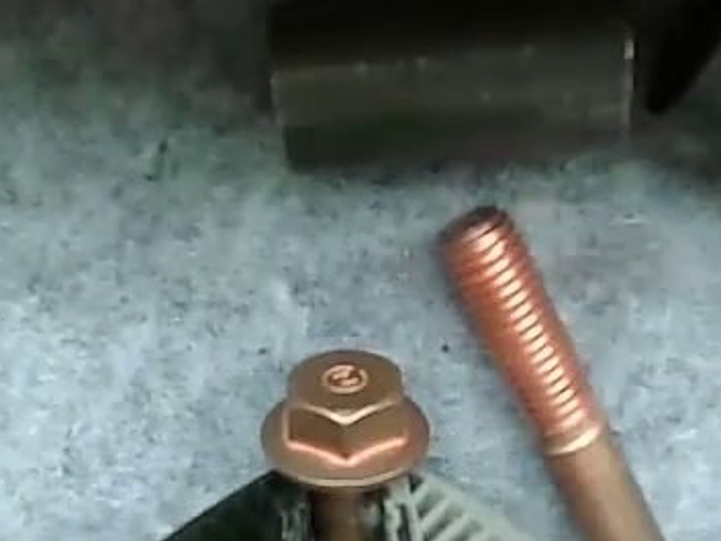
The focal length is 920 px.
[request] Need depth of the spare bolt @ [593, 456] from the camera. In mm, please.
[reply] 113 mm
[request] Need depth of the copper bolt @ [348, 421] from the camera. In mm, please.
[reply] 105 mm
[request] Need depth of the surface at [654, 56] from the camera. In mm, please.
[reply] 104 mm
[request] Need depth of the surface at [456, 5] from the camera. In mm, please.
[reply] 93 mm
